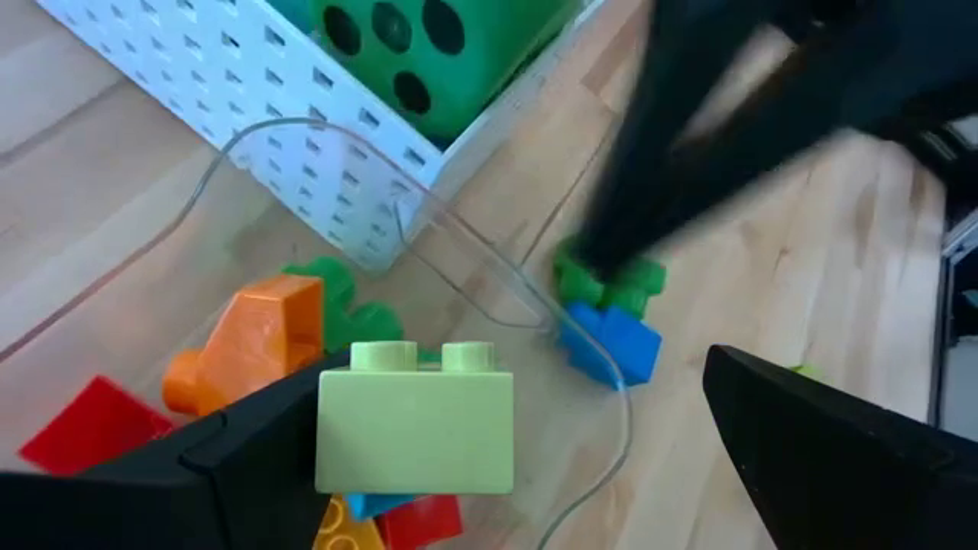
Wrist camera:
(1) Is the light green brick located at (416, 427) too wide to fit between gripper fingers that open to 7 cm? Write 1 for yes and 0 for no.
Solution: 0
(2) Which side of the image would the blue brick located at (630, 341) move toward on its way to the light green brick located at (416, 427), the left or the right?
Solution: Left
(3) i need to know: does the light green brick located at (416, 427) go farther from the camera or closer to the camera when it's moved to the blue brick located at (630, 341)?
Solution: Farther
